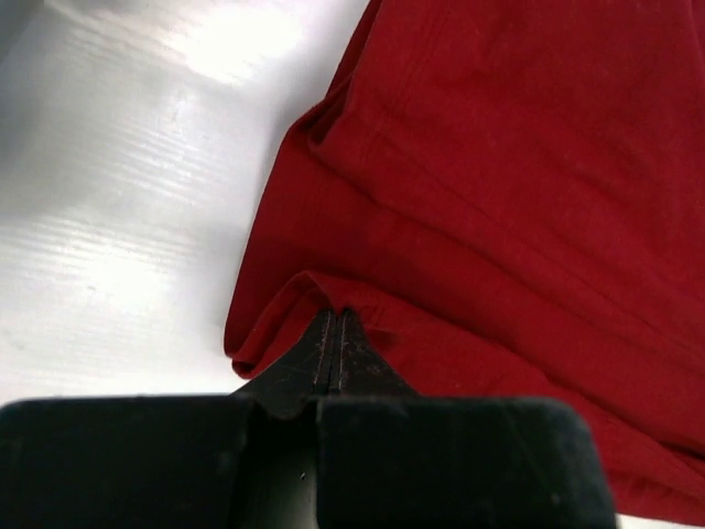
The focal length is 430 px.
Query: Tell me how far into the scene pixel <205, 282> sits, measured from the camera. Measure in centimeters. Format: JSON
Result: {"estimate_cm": 18.3}
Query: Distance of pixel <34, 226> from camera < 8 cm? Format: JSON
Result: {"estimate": false}
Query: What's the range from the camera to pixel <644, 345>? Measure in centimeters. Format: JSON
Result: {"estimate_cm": 24.5}
